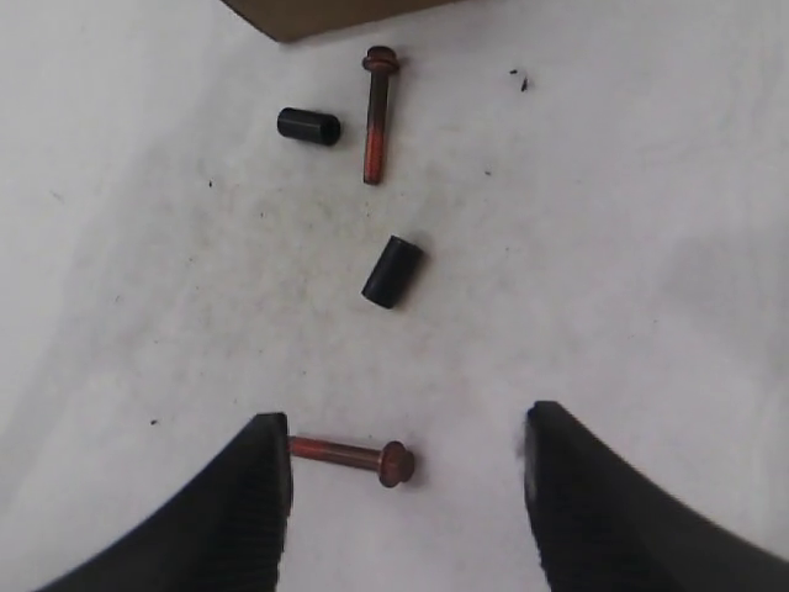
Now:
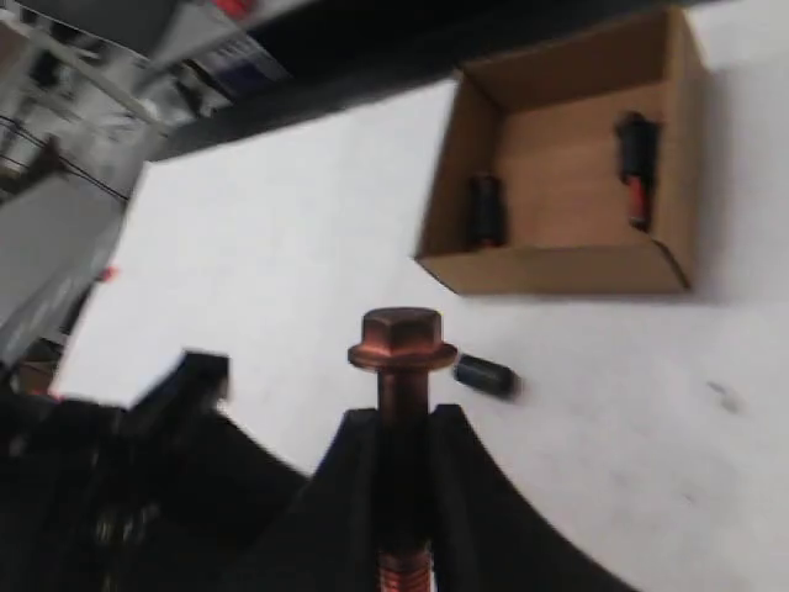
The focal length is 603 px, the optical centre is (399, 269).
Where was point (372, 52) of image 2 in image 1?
out of view
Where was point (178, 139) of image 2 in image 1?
out of view
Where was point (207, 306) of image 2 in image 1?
[19, 99]
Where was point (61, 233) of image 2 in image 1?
out of view
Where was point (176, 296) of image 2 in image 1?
out of view
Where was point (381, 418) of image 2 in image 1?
on the gripper
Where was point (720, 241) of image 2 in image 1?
out of view
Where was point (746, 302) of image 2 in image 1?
out of view
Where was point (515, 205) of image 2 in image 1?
out of view
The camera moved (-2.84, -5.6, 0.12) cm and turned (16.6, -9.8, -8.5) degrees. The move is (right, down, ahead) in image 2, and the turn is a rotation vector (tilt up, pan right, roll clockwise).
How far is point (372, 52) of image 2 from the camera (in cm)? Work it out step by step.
In image 1: out of view, so can't triangulate
Depth by eye ≈ 60.7 cm
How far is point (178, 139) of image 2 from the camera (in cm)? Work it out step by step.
In image 1: out of view, so can't triangulate
Depth by eye ≈ 79.7 cm
